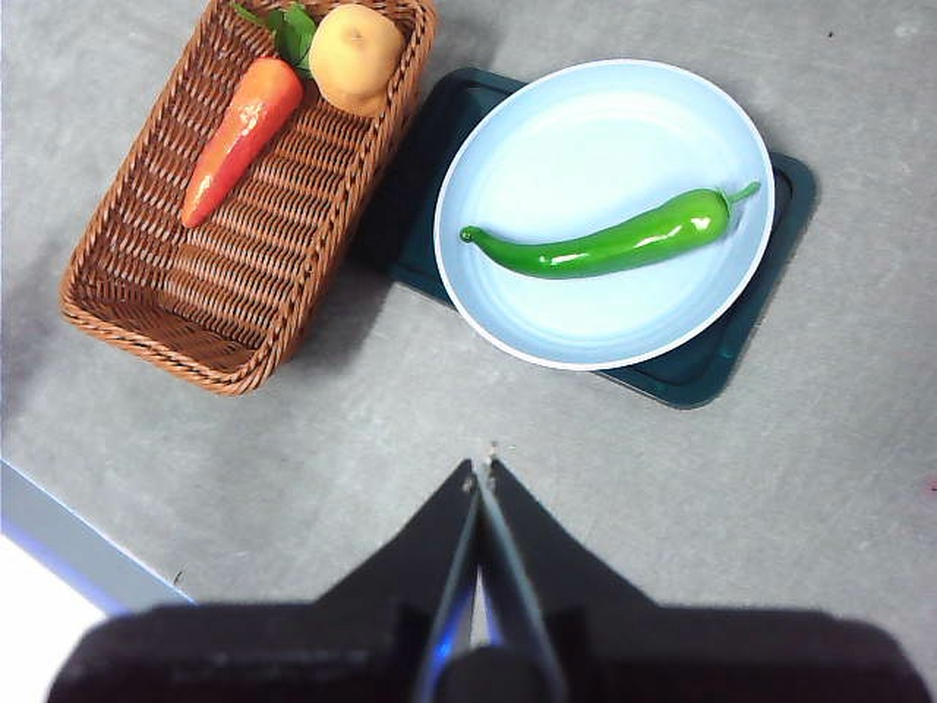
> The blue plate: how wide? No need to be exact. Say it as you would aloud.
one hundred ninety-five millimetres
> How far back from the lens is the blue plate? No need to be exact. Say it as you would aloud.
four hundred twenty-four millimetres
